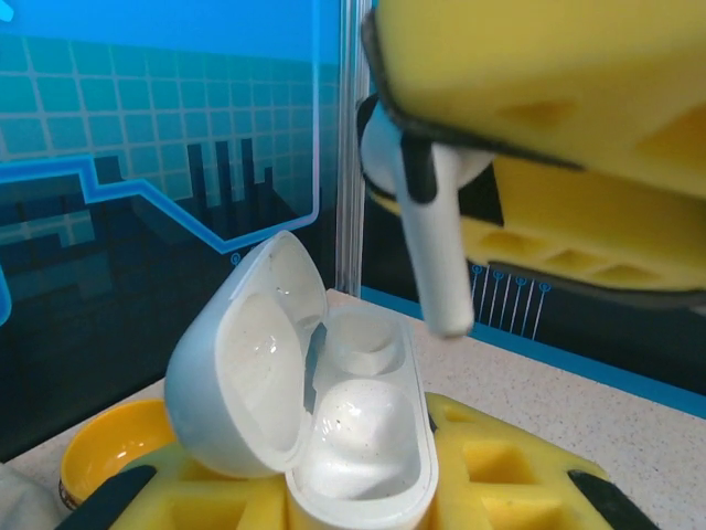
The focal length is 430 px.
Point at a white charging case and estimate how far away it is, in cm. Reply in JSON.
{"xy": [298, 389], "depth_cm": 6.7}
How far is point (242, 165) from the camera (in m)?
0.609
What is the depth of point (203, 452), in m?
0.052
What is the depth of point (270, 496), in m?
0.056
